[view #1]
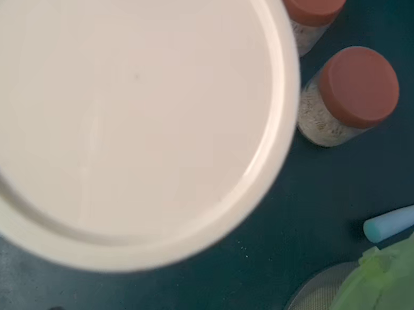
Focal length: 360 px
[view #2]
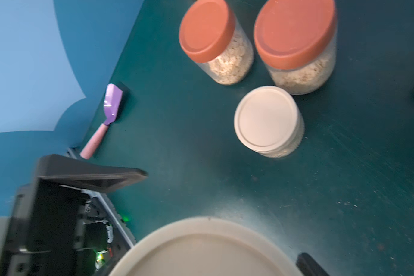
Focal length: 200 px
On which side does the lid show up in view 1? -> left
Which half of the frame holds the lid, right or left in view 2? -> right
